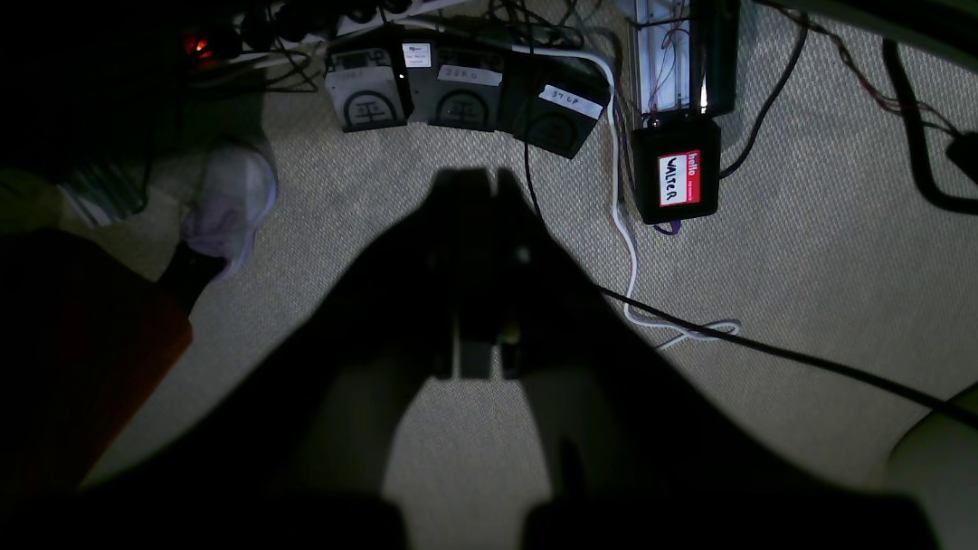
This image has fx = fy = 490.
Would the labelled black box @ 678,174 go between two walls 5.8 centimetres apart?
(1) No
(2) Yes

1

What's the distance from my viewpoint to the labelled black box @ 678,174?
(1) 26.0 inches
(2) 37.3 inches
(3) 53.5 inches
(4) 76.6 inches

1

